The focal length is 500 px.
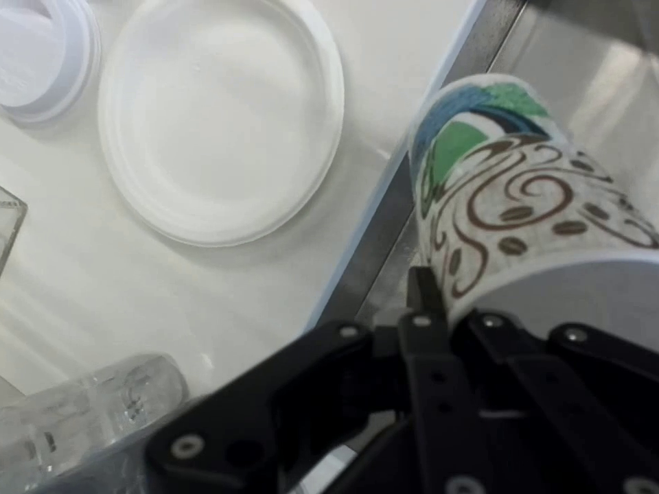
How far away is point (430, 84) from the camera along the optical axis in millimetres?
254

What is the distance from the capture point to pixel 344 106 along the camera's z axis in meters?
0.27

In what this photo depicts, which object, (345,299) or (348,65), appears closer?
(348,65)

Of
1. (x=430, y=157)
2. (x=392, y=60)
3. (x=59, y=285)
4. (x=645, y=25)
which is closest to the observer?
(x=430, y=157)

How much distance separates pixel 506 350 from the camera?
11.3cm

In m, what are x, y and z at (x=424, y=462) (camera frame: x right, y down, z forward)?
(0.014, 0.032, 0.074)

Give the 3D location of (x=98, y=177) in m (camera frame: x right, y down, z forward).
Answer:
(-0.143, -0.043, 0.315)

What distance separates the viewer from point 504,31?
39.2 centimetres

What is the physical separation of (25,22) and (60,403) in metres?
0.23

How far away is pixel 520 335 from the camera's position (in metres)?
0.12

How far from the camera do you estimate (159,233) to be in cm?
30.3

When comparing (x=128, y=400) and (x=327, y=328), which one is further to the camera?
(x=128, y=400)

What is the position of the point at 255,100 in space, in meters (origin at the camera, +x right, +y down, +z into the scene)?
(-0.041, -0.082, 0.281)

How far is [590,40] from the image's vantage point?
385mm

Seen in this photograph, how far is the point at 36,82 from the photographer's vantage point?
0.30 meters

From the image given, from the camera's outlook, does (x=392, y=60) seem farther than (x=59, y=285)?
No

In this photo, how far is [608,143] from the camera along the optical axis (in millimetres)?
381

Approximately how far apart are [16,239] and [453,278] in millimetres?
312

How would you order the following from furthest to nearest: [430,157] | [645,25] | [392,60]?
[645,25] → [392,60] → [430,157]

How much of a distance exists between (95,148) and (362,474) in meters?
0.29

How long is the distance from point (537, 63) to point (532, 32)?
25mm

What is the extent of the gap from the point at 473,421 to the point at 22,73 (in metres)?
0.34

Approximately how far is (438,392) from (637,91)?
382 millimetres
